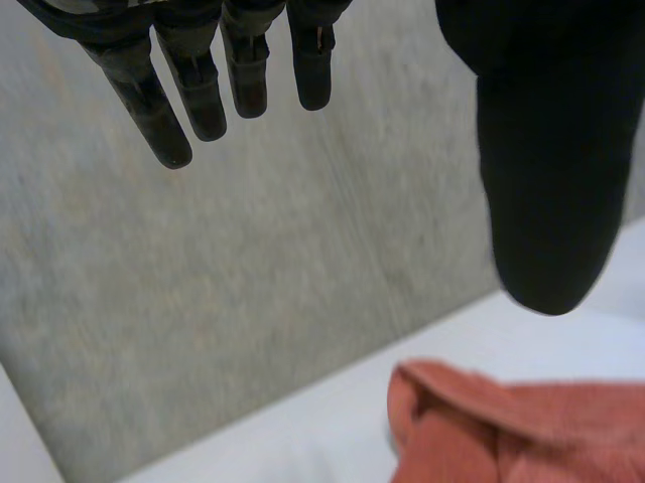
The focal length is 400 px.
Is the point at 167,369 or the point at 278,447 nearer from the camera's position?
the point at 278,447

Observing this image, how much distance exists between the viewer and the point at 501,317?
2.080 feet

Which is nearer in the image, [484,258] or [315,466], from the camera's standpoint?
[315,466]

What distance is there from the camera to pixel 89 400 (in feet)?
1.928

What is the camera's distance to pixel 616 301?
0.543 m

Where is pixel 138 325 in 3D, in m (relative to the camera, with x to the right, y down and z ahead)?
(-0.281, 0.123, 0.599)

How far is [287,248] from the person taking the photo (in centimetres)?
64.7

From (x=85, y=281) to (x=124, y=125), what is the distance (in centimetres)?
23.8

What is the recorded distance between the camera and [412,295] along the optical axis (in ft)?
2.304

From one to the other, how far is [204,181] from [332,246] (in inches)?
9.02

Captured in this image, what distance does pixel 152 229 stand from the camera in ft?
1.960

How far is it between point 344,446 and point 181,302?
0.319 m

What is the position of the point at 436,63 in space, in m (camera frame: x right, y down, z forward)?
(0.200, -0.320, 0.694)

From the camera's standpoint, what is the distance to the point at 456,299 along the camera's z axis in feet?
2.372

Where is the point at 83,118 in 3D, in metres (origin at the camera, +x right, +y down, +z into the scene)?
(-0.347, -0.183, 0.566)

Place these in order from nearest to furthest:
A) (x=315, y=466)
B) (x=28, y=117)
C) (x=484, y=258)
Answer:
(x=315, y=466) < (x=28, y=117) < (x=484, y=258)

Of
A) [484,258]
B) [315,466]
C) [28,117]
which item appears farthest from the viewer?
[484,258]

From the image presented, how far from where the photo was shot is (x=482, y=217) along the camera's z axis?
2.398ft

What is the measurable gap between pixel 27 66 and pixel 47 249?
25.5cm

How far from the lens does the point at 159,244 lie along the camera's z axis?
23.66 inches

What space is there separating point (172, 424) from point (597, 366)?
1.925 feet

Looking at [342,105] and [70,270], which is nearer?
[70,270]

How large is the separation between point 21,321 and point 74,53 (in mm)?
391
